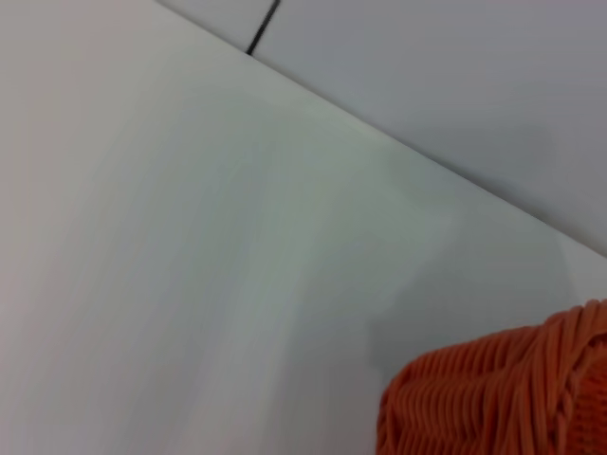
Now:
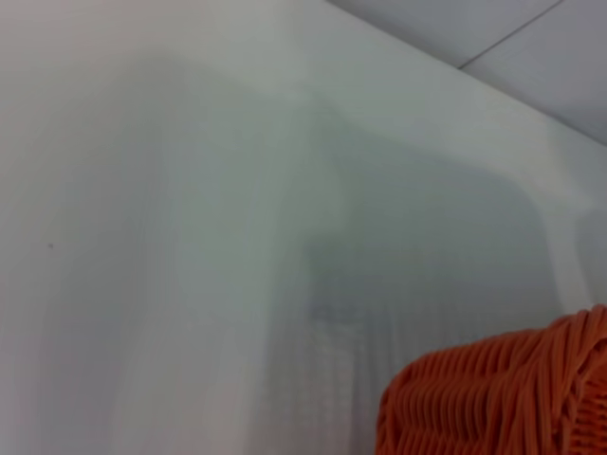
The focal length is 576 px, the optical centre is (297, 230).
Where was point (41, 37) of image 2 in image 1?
[346, 241]
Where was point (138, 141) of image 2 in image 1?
[403, 320]
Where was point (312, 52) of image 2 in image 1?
[521, 256]
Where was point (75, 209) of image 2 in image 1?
[364, 368]
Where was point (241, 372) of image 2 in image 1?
out of view
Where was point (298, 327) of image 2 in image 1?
out of view
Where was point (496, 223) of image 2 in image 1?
out of view
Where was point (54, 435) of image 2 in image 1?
out of view
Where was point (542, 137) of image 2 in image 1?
out of view
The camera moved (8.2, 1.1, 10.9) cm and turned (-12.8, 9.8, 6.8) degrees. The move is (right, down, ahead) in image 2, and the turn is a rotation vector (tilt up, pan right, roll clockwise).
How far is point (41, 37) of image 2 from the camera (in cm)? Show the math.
In image 1: (346, 241)
Lens distortion: small
With the camera's turn undone = (346, 241) rotated by (12.8, -9.8, -6.8) degrees = (240, 111)
Disparity in x = 240 − 41 = 199 px
Pixels from centre = 240 − 297 = -57 px
Depth = (focal length × move right − pixels from centre × move ahead) / disparity = (576 × 8.2 − (-57) × 10.9) / 199 = (4723.2 − (-621.3)) / 199 = 5344.5 / 199 = 26.9 cm
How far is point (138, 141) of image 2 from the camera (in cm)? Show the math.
In image 1: (403, 320)
Lens distortion: small
With the camera's turn undone = (403, 320) rotated by (12.8, -9.8, -6.8) degrees = (305, 183)
Disparity in x = 305 − 138 = 167 px
Pixels from centre = 305 − 297 = 8 px
Depth = (focal length × move right − pixels from centre × move ahead) / disparity = (576 × 8.2 − 8 × 10.9) / 167 = (4723.2 − 87.2) / 167 = 4636 / 167 = 27.8 cm
